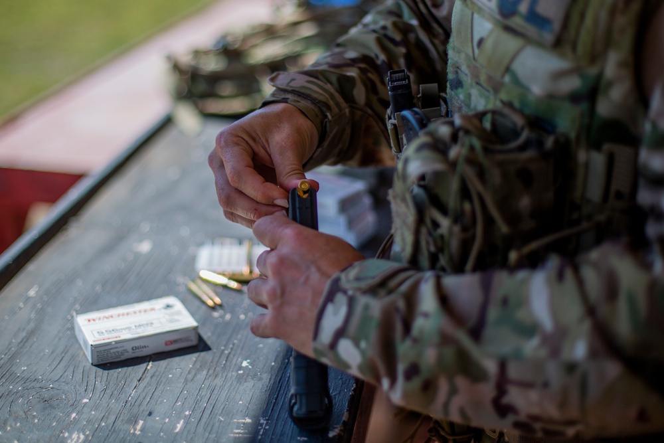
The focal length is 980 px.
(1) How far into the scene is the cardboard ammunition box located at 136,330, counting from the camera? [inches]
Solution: 25.9
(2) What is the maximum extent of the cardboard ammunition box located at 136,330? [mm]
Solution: 80
